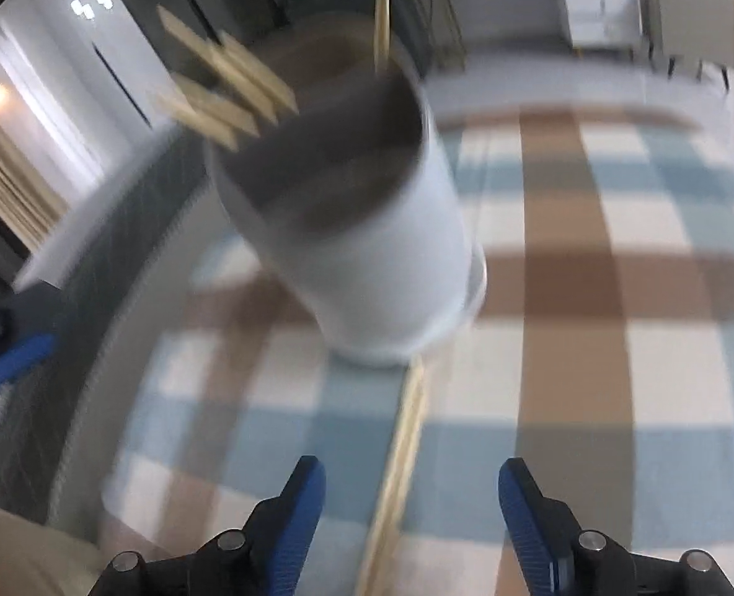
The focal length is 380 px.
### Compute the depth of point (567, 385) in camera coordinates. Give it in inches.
7

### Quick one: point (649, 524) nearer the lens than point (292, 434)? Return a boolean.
true

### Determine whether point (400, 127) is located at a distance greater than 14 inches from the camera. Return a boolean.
false

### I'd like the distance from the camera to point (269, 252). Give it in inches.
6

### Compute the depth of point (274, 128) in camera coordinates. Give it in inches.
7

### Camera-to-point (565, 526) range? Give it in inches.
3

